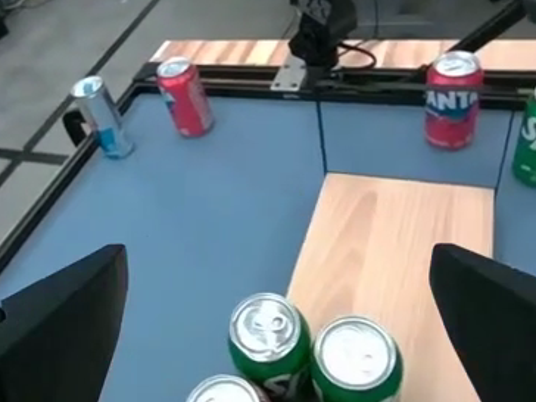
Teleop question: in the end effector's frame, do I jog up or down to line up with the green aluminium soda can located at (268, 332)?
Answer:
Down.
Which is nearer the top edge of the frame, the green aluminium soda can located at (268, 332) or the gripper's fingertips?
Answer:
The gripper's fingertips.
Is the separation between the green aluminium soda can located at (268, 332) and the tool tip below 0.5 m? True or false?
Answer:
True.
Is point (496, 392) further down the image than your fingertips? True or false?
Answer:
True.
